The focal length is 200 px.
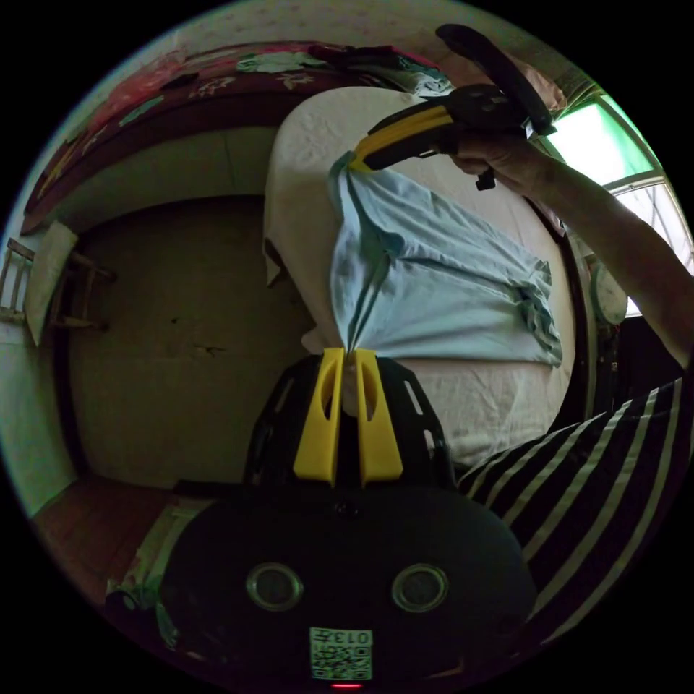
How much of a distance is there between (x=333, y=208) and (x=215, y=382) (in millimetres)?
992

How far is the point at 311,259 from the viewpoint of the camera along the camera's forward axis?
203 millimetres

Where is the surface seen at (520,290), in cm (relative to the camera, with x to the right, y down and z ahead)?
(35.8, -12.8, 32.1)

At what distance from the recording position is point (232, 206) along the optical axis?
0.94m

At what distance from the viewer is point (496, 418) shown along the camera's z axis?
0.29m

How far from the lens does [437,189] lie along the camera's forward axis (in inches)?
10.54

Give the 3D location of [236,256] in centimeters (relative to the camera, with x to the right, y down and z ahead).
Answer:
(-63.2, -53.6, 96.5)

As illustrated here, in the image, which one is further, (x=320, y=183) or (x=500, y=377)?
(x=500, y=377)

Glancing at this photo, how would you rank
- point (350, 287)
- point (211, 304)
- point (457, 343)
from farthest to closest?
point (211, 304) > point (457, 343) > point (350, 287)

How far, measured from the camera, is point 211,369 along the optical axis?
893 mm

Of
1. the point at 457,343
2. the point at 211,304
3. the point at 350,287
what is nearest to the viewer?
the point at 350,287

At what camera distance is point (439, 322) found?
0.24 meters

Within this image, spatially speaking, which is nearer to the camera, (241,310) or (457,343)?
(457,343)

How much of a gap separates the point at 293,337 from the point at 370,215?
86.0cm

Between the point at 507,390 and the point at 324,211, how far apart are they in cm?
41.4

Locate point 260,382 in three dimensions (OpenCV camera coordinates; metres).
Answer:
(-0.422, 0.140, 0.907)

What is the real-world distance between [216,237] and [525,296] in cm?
140.8

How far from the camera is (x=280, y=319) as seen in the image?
1015mm

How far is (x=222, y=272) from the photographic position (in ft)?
3.08

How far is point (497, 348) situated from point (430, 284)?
17.1 cm

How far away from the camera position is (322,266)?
20.4cm

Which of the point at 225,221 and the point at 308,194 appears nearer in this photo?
the point at 308,194

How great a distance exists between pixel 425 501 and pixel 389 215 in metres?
0.29
